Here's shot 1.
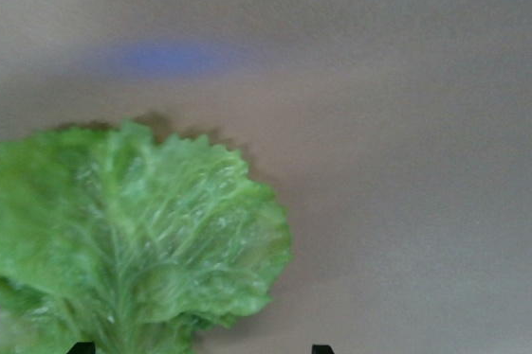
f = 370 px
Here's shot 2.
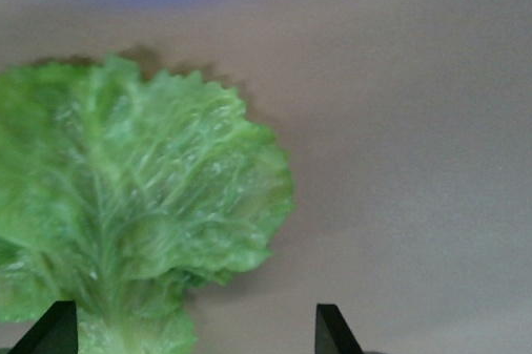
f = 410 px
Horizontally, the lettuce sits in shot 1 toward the left.
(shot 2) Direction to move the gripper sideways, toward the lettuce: left.
